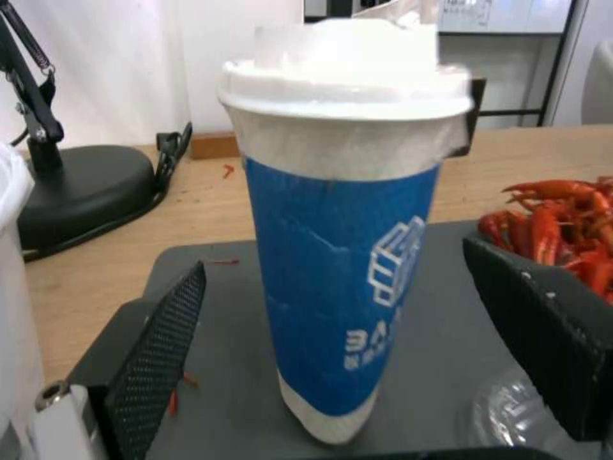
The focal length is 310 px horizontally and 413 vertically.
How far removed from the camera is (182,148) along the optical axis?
15.83 inches

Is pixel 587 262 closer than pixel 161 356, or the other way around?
pixel 161 356

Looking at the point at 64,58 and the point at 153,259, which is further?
the point at 64,58

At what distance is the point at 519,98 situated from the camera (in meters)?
2.689

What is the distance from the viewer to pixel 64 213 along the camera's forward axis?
25.9 cm

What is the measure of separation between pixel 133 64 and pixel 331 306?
428 millimetres

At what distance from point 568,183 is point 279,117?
0.287m

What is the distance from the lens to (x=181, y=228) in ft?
0.941

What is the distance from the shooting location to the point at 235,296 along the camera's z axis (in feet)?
0.702

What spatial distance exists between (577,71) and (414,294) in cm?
312.0

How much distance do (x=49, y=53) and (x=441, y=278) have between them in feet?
1.633

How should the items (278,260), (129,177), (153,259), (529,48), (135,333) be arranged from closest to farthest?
(135,333), (278,260), (153,259), (129,177), (529,48)

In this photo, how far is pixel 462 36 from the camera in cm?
235.8

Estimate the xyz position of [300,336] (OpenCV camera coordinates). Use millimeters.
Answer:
(-2, 30, 119)

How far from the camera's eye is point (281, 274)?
0.373 ft

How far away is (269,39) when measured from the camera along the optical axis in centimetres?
9.4

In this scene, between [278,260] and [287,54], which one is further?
[278,260]

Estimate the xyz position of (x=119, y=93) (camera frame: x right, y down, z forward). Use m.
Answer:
(-0.255, -0.142, 0.420)

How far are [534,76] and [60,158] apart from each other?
3.335 meters

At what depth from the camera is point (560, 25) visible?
2.313 metres

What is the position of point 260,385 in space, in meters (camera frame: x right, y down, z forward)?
(-0.024, 0.061, 0.164)

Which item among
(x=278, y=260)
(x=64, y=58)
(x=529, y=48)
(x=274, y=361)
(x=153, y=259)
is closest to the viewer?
(x=278, y=260)

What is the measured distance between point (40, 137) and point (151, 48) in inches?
7.16
